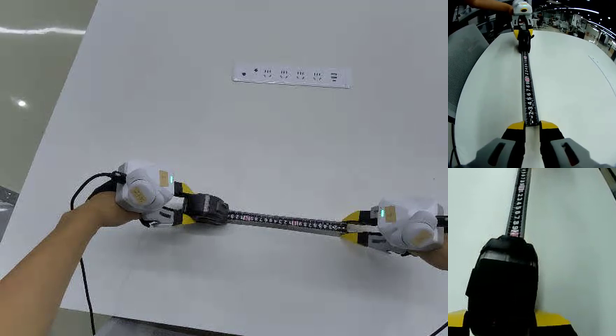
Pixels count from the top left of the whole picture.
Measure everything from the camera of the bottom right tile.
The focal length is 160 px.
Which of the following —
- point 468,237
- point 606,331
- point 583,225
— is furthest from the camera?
point 583,225

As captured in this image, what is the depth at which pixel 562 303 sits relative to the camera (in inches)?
6.72

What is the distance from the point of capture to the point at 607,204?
0.268 metres

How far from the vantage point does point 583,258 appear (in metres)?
0.203

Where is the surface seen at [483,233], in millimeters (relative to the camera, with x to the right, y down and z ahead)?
(-63, -23, 199)

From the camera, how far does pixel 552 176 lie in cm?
28.6

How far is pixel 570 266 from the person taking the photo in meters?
0.195

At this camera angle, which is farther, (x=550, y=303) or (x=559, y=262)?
(x=559, y=262)

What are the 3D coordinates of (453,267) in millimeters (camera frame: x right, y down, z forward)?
(-90, 20, 170)

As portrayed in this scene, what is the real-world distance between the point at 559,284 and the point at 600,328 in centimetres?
7.7

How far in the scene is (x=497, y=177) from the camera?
263mm

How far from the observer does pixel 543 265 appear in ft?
0.625

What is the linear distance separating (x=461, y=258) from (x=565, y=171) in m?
0.271

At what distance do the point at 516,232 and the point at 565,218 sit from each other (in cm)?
7.9

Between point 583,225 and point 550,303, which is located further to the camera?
point 583,225

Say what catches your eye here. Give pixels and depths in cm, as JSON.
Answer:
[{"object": "tape measure", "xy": [502, 286], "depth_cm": 9.7}]

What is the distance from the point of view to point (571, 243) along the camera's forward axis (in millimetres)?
212

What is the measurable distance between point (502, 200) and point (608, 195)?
211mm
